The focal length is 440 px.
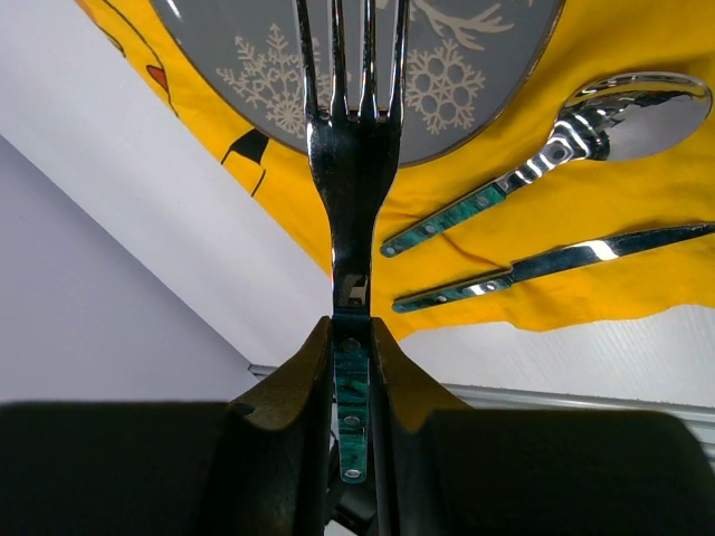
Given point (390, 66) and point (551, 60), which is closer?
point (390, 66)

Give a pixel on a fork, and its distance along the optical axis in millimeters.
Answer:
(355, 180), 119 millimeters

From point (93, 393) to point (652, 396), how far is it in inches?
25.51

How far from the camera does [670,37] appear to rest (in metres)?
0.151

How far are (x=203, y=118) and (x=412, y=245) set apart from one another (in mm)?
172

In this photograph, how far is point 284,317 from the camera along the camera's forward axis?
52.2cm

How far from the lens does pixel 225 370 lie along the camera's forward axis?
0.731 m

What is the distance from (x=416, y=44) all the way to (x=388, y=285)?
19.8 centimetres

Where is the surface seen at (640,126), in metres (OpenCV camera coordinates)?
(0.107, -0.054, 0.165)

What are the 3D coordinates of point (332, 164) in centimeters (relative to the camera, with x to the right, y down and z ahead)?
(-0.7, -2.8, 11.8)

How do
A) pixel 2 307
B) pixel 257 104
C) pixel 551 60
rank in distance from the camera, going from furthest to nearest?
pixel 2 307 > pixel 257 104 > pixel 551 60

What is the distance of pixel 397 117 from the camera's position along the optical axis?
0.113 meters

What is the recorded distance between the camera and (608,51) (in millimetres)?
165

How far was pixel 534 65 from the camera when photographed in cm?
17.0

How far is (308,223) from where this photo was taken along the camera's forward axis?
0.346m

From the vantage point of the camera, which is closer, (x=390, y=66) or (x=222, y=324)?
(x=390, y=66)

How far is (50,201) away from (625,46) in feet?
2.174

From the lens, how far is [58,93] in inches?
15.39
